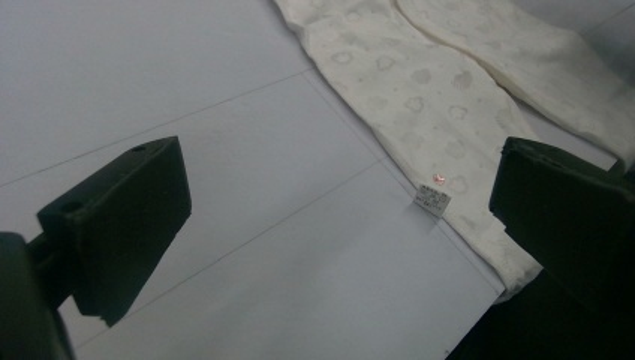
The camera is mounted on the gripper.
Operator: whats closer to the camera the small sewn-in label located at (432, 200) or the spot at pixel (539, 219)
Robot: In the depth comparison of the small sewn-in label located at (432, 200) and the spot at pixel (539, 219), the closer one is the spot at pixel (539, 219).
Operator: If I drew a straight line from the small sewn-in label located at (432, 200) to the spot at pixel (93, 167), how long would it be?
Robot: distance from the small sewn-in label located at (432, 200) to the spot at pixel (93, 167) is roughly 7.6 inches
Operator: 20 inches: is the spot at pixel (406, 113) farther than that from the camera? (yes/no)
Robot: No
